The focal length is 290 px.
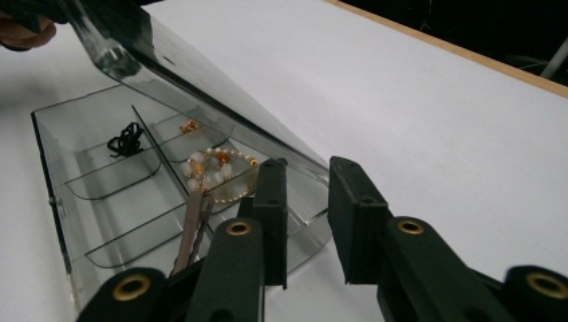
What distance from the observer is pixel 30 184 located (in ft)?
0.692

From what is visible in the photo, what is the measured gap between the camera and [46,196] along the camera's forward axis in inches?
8.02

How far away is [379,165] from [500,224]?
8.5cm

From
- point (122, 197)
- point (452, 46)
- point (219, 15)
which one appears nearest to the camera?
point (122, 197)

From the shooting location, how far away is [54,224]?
18.8cm

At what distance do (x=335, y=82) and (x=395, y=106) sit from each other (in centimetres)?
6.7

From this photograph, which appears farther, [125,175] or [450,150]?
[450,150]

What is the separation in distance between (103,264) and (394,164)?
0.668 feet

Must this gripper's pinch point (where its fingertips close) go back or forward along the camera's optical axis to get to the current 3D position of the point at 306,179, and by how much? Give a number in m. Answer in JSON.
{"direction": "forward", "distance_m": 0.101}

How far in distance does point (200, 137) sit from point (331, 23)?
0.295 metres

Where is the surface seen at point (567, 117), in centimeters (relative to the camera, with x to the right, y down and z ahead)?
(26.0, -4.0, 26.5)

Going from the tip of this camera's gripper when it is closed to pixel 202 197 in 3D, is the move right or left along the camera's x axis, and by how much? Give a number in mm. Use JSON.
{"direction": "left", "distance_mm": 54}

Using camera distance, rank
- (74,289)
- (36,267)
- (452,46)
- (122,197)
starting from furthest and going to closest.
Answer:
(452,46) → (122,197) → (36,267) → (74,289)

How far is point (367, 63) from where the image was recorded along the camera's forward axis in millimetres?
334

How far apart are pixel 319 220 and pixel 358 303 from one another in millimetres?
55

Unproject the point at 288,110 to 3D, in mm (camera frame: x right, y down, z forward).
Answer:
(5, -47, 273)

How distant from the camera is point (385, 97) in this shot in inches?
11.32

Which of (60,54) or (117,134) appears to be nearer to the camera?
(117,134)

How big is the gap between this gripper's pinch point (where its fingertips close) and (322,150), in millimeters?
126

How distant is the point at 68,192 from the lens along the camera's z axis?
0.582ft

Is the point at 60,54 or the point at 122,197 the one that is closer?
the point at 122,197

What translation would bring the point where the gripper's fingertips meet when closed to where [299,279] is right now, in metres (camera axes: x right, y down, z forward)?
(0.000, 0.060, 0.052)

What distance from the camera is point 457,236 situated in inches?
7.20

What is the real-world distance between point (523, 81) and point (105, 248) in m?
0.436

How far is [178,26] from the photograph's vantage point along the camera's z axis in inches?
15.97

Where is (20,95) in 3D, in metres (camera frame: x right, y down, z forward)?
(-0.262, -0.065, 0.289)

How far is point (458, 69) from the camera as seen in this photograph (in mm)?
326
